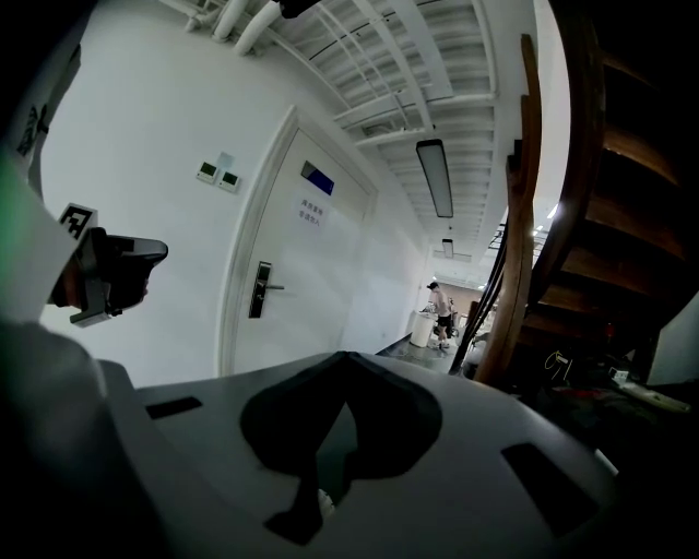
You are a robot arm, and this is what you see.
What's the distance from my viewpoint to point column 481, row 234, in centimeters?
241.2 centimeters, roughly.

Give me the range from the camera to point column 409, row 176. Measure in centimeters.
177.9 centimeters or so.

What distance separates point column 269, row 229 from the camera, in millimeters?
855 millimeters from the camera.

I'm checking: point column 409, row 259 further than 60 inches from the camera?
yes

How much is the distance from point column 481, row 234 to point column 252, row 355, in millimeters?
Close to 3547 millimeters.

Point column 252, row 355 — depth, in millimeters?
It's about 893 millimeters away.

